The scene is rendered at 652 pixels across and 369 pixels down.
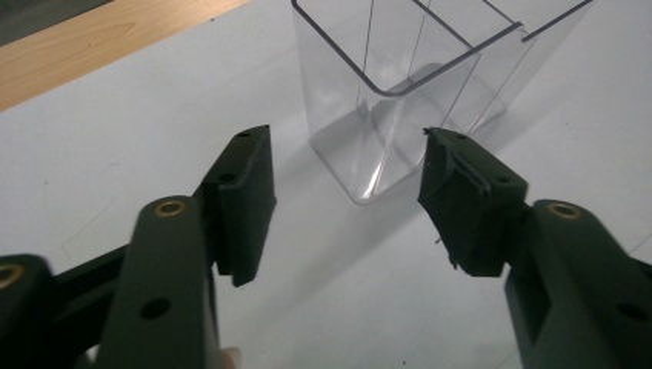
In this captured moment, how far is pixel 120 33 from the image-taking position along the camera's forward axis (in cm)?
29.1

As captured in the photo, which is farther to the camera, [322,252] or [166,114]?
[166,114]

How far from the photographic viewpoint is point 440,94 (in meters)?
0.133

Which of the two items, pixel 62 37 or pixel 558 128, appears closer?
pixel 558 128

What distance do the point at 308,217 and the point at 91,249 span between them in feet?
0.409

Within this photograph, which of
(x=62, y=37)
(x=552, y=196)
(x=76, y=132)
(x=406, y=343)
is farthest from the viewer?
(x=62, y=37)

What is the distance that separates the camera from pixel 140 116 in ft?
0.742

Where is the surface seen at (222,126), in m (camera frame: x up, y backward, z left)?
(0.038, -0.221, 0.068)

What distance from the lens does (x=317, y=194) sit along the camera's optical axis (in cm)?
19.9

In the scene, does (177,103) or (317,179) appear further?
(177,103)

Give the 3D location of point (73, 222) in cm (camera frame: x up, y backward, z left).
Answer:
(-2.3, -19.5, 14.8)

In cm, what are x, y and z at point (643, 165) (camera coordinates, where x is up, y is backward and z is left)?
(1.1, -20.4, -19.7)

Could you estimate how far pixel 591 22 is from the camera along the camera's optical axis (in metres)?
0.257

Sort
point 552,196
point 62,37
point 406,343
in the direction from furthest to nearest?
point 62,37 > point 552,196 > point 406,343

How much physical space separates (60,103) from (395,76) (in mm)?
237

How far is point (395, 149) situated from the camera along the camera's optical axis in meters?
0.153

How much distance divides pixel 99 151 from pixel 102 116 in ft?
0.095

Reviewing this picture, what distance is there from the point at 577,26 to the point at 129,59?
0.343 metres

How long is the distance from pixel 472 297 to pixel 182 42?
0.265m

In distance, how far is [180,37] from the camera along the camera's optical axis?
0.844 feet

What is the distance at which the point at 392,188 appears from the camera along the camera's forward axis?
20.0cm

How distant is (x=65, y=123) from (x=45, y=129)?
0.042 feet

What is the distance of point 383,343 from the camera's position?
0.543 ft
